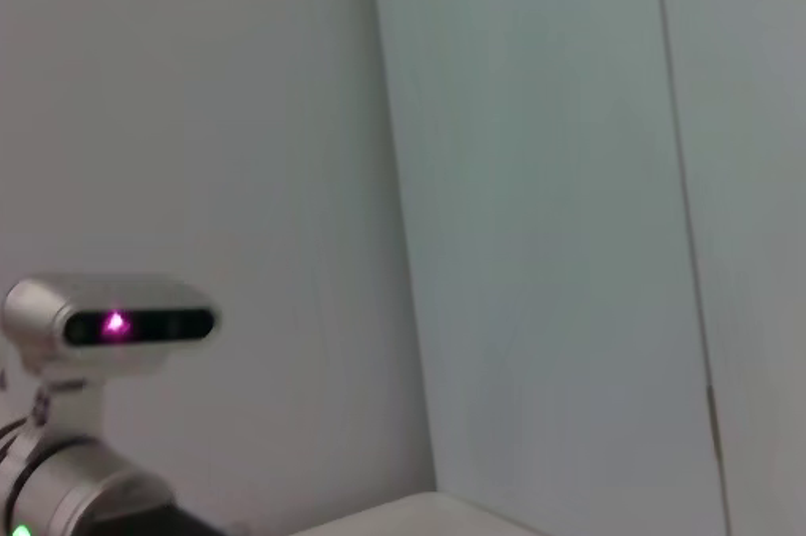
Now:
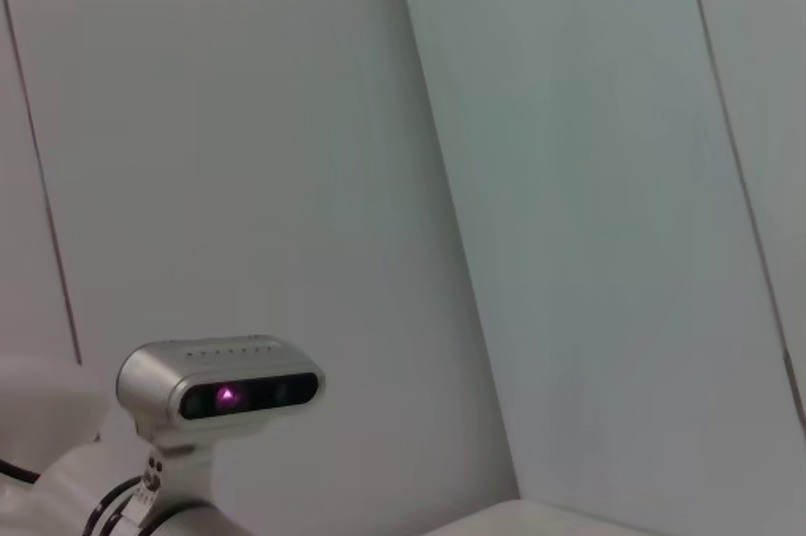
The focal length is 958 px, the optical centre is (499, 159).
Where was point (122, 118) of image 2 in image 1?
[58, 72]
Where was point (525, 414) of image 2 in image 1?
[449, 408]
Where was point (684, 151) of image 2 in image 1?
[631, 171]
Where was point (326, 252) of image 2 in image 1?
[261, 228]
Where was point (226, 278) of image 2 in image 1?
[153, 246]
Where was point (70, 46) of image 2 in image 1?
out of view
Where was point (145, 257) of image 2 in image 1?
[70, 218]
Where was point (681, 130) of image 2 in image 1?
[629, 150]
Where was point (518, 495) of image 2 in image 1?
[434, 487]
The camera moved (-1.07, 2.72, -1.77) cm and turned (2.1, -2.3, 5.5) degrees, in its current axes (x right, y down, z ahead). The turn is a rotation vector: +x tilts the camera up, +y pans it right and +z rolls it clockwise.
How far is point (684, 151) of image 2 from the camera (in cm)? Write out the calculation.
In image 1: (631, 171)
Lens distortion: small
Corrected for the turn = (631, 171) rotated by (-2.1, 2.3, -5.5) degrees = (673, 192)
Disparity in y = 192 − 151 = 41 px
Pixels from centre = 192 − 159 = 33 px
Depth = (focal length × move down − pixels from centre × move ahead) / disparity = (958 × 2.72 − 33 × (-1.77)) / 41 = (2605.76 − (-58.41)) / 41 = 2664.17 / 41 = 65.0 cm
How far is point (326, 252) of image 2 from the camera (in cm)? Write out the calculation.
In image 1: (261, 228)
Lens distortion: small
Corrected for the turn = (261, 228) rotated by (-2.1, 2.3, -5.5) degrees = (310, 283)
Disparity in y = 283 − 252 = 31 px
Pixels from centre = 283 − 159 = 124 px
Depth = (focal length × move down − pixels from centre × move ahead) / disparity = (958 × 2.72 − 124 × (-1.77)) / 31 = (2605.76 − (-219.48)) / 31 = 2825.24 / 31 = 91.1 cm
